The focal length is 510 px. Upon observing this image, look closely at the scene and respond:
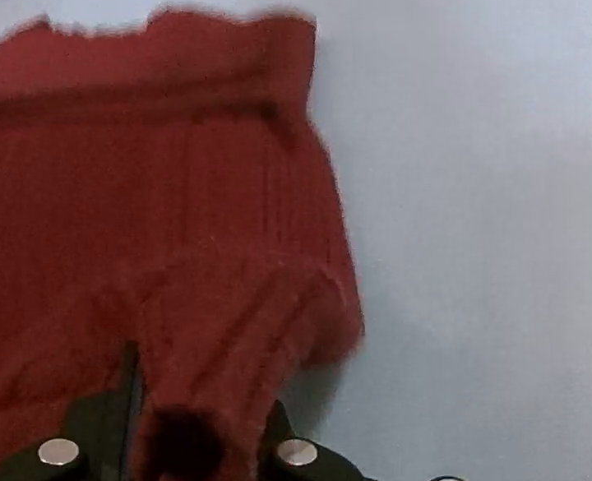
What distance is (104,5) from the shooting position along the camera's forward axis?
21.40 inches

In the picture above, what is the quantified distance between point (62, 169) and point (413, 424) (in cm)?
24.0

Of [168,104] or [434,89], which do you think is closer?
[168,104]

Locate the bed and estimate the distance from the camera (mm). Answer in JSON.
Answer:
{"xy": [579, 280], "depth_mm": 262}

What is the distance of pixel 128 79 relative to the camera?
354 mm

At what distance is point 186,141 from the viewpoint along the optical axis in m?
0.303

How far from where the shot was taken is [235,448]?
0.079 meters

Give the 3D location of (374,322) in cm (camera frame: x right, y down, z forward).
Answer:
(3.9, 3.9, 24.1)

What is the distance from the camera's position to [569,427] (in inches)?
7.93

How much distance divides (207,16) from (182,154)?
244 millimetres

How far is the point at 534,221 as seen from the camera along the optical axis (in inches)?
11.52

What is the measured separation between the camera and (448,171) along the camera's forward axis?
322 millimetres

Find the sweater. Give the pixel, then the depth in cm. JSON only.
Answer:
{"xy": [85, 215], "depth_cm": 25.0}

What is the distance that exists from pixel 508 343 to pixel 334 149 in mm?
169

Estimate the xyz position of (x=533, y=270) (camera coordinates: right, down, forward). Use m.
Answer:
(0.136, 0.017, 0.267)

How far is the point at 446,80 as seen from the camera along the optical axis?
40.6 cm

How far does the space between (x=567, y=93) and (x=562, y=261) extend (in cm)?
21.7

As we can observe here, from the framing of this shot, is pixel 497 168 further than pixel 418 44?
No

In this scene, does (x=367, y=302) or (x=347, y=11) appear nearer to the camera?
(x=367, y=302)
